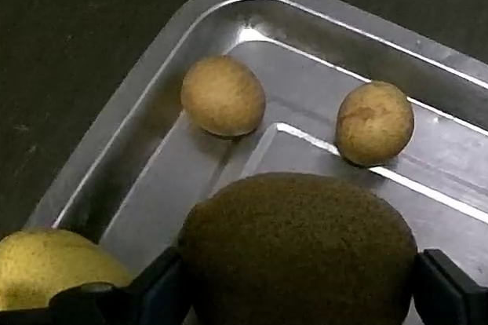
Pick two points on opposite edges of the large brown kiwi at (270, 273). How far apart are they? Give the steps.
Real size ≈ 5.9 cm
Endpoints: (182, 259), (409, 295)
Apparent size = √((409 − 182)² + (295 − 259)²) = 230 px
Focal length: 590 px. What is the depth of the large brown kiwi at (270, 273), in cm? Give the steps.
Distance = focal length × real size ÷ apparent size = 590 × 5.9 ÷ 230 = 15.1 cm
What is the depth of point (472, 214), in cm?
21.1
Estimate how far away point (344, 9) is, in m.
0.233
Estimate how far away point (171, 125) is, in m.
0.221
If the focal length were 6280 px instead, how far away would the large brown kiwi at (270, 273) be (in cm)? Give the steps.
Distance = focal length × real size ÷ apparent size = 6280 × 5.9 ÷ 230 = 161.1 cm
